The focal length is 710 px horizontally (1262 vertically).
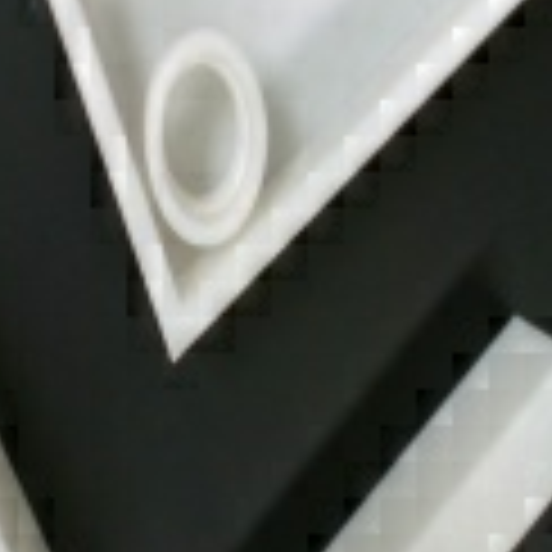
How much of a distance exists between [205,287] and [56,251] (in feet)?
0.162

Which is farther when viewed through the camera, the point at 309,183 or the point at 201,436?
the point at 201,436

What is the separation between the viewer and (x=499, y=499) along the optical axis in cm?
22.0

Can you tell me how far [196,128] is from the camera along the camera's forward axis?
216 millimetres

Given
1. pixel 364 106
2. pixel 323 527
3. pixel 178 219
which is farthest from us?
pixel 323 527

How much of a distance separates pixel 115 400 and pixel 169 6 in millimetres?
69

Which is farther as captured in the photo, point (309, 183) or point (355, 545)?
point (355, 545)

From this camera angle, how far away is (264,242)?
0.195m

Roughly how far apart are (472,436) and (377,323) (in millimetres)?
36

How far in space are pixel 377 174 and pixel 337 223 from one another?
0.63 inches

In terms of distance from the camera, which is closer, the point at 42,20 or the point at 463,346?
the point at 42,20

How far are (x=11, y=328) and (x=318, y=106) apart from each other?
0.101 meters

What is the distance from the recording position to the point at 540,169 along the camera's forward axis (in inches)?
9.60

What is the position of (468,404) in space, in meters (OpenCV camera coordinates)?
(0.063, 0.024, 0.236)

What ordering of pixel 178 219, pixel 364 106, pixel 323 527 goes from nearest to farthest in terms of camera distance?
pixel 178 219
pixel 364 106
pixel 323 527

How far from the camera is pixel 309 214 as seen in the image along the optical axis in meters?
0.198

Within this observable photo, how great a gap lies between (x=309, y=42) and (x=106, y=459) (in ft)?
0.315

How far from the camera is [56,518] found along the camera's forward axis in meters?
0.217

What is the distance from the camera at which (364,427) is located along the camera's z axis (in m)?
0.238

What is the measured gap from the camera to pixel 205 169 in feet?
0.713

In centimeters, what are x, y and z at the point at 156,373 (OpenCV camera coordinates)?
(-3.7, 1.7, 22.0)

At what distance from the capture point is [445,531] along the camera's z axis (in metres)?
0.216

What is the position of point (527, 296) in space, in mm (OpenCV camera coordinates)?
(85, 4, 247)
